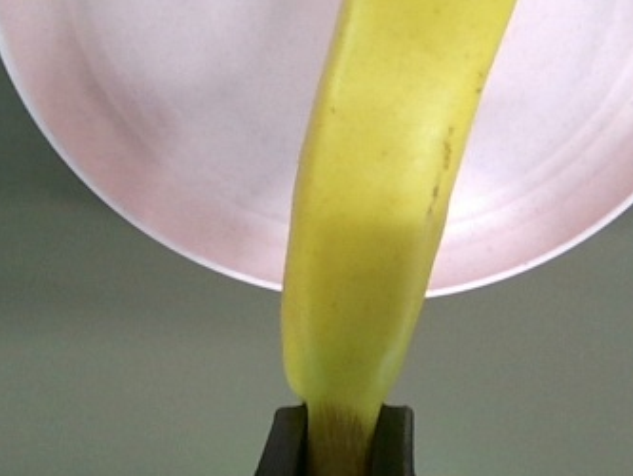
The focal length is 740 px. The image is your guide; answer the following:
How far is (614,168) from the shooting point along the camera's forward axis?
0.216 m

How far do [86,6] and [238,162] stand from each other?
0.213 ft

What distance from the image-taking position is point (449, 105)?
12.5 centimetres

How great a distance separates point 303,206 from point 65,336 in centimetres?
21.3

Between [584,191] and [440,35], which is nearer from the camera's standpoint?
[440,35]

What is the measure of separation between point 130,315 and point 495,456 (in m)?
0.180

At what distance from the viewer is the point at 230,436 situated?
13.94 inches

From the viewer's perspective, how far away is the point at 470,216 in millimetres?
243

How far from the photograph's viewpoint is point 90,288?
298 millimetres

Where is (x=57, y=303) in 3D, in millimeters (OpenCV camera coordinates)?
(-101, 25, 305)

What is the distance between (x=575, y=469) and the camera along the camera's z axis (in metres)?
0.352

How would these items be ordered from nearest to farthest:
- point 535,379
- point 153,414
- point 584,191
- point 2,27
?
point 2,27 < point 584,191 < point 535,379 < point 153,414

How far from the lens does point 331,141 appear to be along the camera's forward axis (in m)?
0.128

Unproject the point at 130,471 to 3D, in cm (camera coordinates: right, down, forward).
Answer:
(-9.0, 11.3, 37.9)

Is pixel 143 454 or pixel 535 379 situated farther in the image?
pixel 143 454

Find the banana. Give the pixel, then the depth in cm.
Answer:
[424,67], 12.2 cm

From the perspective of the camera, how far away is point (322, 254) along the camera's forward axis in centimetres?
13.5

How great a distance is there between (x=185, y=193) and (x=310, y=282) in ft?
0.385
